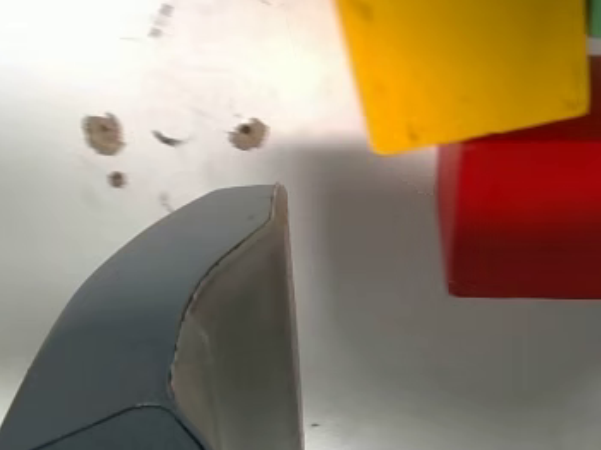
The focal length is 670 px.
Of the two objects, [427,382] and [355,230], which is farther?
[427,382]

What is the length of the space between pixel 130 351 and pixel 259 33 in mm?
101

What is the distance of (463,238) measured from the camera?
0.140 metres

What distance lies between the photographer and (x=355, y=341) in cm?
21.8

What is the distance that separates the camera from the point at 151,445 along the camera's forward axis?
0.226 feet

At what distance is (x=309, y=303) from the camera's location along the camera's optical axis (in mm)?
211

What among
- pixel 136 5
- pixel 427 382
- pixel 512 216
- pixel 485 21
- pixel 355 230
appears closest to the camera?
pixel 485 21

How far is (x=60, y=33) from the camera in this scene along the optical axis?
165 millimetres

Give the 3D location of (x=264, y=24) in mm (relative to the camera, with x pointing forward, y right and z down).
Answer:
(160, -9, -47)

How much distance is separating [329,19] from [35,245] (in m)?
0.115

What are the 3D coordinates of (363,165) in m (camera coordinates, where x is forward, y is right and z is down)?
(0.180, 0.017, -0.016)

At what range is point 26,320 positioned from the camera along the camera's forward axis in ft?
0.742

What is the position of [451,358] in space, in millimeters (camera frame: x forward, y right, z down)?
(219, 49, 44)

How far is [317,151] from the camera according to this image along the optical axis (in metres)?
0.179

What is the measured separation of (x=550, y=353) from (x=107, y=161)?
0.489ft

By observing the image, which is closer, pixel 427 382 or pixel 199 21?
pixel 199 21

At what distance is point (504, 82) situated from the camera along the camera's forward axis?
0.388 feet

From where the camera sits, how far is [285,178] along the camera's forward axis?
0.184 m

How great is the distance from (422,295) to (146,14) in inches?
4.40

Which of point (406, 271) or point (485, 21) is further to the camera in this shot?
point (406, 271)

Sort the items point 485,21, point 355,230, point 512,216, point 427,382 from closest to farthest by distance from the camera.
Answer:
point 485,21, point 512,216, point 355,230, point 427,382

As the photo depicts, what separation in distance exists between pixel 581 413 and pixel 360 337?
8.3cm
